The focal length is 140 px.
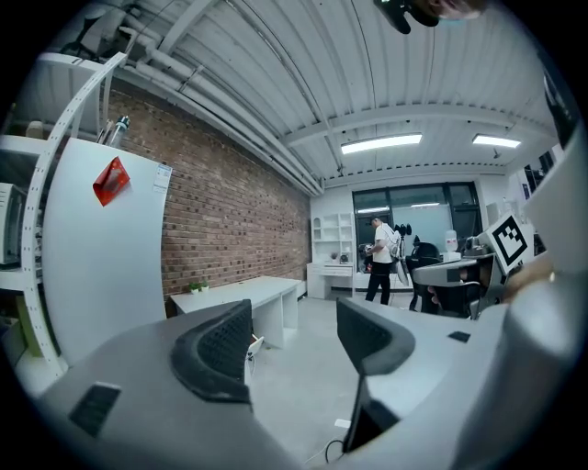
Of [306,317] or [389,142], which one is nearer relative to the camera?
[389,142]

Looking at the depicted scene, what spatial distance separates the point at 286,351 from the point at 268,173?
2473 millimetres

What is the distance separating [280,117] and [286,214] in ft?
5.185

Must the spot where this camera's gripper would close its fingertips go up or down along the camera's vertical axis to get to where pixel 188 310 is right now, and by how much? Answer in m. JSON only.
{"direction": "down", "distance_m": 0.429}

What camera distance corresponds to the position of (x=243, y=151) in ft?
5.460

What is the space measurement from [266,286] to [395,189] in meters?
3.660

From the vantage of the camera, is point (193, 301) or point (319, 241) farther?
point (319, 241)

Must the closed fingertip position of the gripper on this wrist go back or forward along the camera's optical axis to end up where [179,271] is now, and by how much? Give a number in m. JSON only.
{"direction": "forward", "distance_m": 0.843}

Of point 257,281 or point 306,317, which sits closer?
point 257,281

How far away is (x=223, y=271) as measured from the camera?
1.354 metres

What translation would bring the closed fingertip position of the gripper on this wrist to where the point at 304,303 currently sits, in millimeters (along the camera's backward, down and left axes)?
(-2407, 1288, -178)

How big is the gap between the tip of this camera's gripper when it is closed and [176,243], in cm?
130.6

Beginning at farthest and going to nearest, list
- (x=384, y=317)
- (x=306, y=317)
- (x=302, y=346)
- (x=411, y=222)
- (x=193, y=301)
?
(x=411, y=222)
(x=306, y=317)
(x=302, y=346)
(x=193, y=301)
(x=384, y=317)

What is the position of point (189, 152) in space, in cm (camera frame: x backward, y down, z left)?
(-102.5, -78.8, 101.2)

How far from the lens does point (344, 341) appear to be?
0.074 meters

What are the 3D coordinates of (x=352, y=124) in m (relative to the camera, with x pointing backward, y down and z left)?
(-1.449, -1.444, -0.749)

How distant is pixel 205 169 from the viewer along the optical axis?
1190 millimetres

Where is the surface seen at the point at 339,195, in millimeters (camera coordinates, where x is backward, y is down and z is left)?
(-3354, -1006, -1131)

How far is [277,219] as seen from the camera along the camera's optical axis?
2314mm

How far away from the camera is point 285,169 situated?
2317mm

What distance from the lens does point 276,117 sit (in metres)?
1.570

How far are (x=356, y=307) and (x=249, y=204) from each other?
184.6 cm

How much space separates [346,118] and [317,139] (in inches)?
24.53

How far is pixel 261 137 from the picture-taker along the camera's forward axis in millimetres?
1598

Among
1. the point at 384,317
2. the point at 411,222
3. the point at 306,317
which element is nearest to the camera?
the point at 384,317

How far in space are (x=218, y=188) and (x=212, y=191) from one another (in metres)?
0.080

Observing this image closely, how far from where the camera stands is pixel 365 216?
3.262 metres
